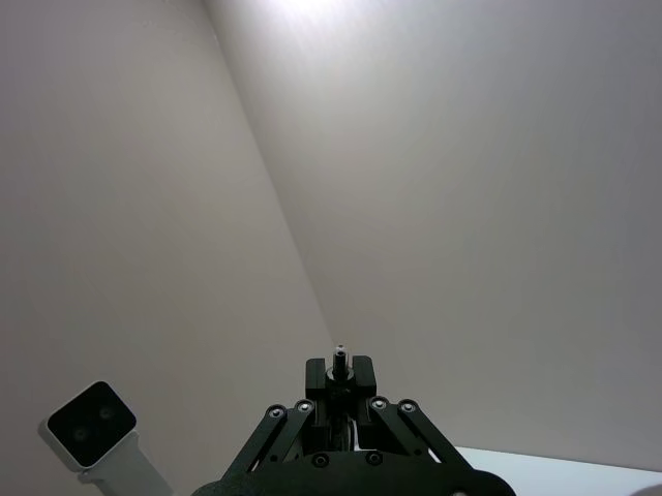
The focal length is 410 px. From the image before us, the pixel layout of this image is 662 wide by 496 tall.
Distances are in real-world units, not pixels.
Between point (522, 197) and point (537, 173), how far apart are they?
0.04 meters

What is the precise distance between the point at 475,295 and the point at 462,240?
0.280ft

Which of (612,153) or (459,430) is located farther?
(459,430)

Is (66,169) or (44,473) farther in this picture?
(66,169)

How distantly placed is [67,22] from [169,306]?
0.55 metres

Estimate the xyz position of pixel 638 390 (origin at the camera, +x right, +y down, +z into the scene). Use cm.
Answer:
(35.5, 16.2, 46.2)

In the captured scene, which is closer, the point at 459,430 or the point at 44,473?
the point at 44,473

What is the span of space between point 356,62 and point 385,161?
16.8 centimetres

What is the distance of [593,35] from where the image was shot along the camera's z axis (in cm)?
40.5

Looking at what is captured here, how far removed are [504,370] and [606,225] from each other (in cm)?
26.5

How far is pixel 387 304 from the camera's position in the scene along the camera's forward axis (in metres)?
0.77

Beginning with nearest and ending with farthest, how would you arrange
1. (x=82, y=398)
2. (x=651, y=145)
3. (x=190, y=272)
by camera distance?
(x=82, y=398) → (x=651, y=145) → (x=190, y=272)

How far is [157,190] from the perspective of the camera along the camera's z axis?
30.33 inches

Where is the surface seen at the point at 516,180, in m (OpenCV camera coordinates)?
(0.237, -0.086, 0.511)

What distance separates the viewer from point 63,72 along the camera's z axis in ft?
2.34

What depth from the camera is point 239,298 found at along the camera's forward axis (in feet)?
2.71

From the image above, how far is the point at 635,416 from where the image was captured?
47.2 centimetres

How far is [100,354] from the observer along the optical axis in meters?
0.64

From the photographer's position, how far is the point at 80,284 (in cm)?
65.1

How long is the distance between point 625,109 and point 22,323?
31.96 inches

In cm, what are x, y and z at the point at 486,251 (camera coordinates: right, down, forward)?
(22.3, 0.4, 57.2)

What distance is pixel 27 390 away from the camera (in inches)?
22.90

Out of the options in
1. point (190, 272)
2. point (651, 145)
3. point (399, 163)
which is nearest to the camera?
point (651, 145)
